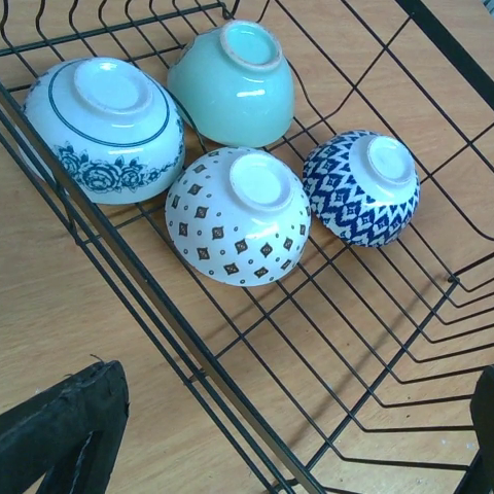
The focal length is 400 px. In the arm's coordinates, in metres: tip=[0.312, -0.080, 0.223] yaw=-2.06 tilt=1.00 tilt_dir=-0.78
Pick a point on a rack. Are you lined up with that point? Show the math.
Rack: pixel (325, 369)
Going straight down, the gripper lands at: (170, 430)
Gap right in the image ≈ 0.116 m
Gap up in the image ≈ 0.050 m
Image right, in the arm's axes = (cos(yaw), sin(yaw)) = (cos(-2.06), sin(-2.06)) = (-0.470, -0.883)
Image up, in the arm's axes = (-sin(yaw), cos(yaw)) = (0.883, -0.470)
Move = gap right · image right + gap up · image up = 0.116 · (-0.470, -0.883) + 0.050 · (0.883, -0.470) = (-0.010, -0.126) m
New position = tip + move = (0.312, -0.080) + (-0.010, -0.126) = (0.302, -0.206) m
Length of the move = √((-0.010)² + (-0.126)²) = 0.126 m
Lined up (within 0.02 m)? 0.126 ≥ 0.02, so no
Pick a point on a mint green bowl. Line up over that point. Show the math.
Mint green bowl: pixel (230, 77)
Going straight down, the gripper lands at: (170, 430)
Gap right in the image ≈ -0.003 m
Gap up in the image ≈ 0.256 m
Image right, in the arm's axes = (cos(yaw), sin(yaw)) = (cos(-2.06), sin(-2.06)) = (-0.470, -0.883)
Image up, in the arm's axes = (-sin(yaw), cos(yaw)) = (0.883, -0.470)
Move = gap right · image right + gap up · image up = -0.003 · (-0.470, -0.883) + 0.256 · (0.883, -0.470) = (0.227, -0.118) m
New position = tip + move = (0.312, -0.080) + (0.227, -0.118) = (0.539, -0.198) m
Length of the move = √(0.227² + (-0.118)²) = 0.256 m
Lined up before moving (within 0.02 m)? 0.256 ≥ 0.02, so no
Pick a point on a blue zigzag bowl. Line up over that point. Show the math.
Blue zigzag bowl: pixel (362, 187)
Going straight down, the gripper lands at: (170, 430)
Gap right in the image ≈ 0.118 m
Gap up in the image ≈ 0.185 m
Image right, in the arm's axes = (cos(yaw), sin(yaw)) = (cos(-2.06), sin(-2.06)) = (-0.470, -0.883)
Image up, in the arm's axes = (-sin(yaw), cos(yaw)) = (0.883, -0.470)
Move = gap right · image right + gap up · image up = 0.118 · (-0.470, -0.883) + 0.185 · (0.883, -0.470) = (0.108, -0.191) m
New position = tip + move = (0.312, -0.080) + (0.108, -0.191) = (0.420, -0.271) m
Length of the move = √(0.108² + (-0.191)²) = 0.219 m
Lined up before moving (within 0.02 m)? 0.219 ≥ 0.02, so no
